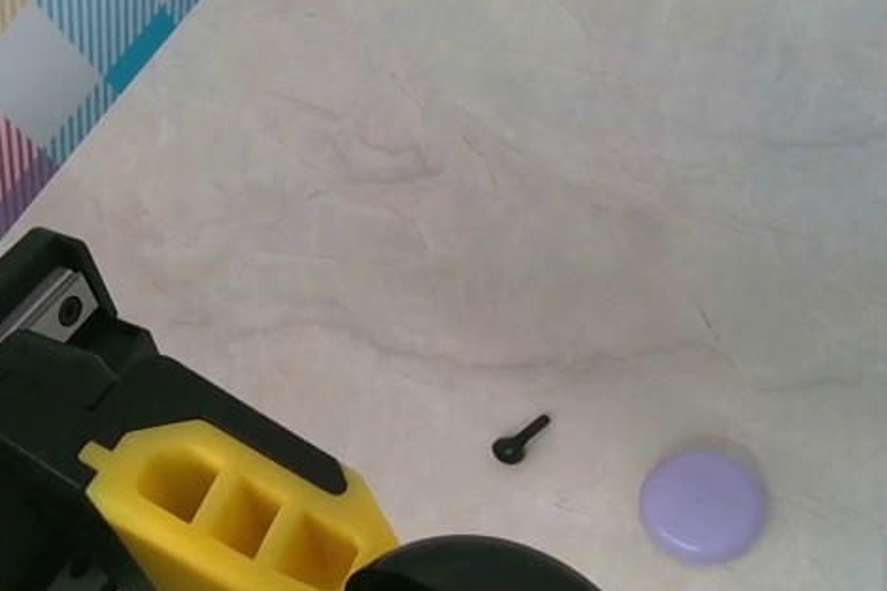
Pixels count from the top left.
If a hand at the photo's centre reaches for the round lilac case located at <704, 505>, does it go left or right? right
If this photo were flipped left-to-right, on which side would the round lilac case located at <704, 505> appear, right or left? left
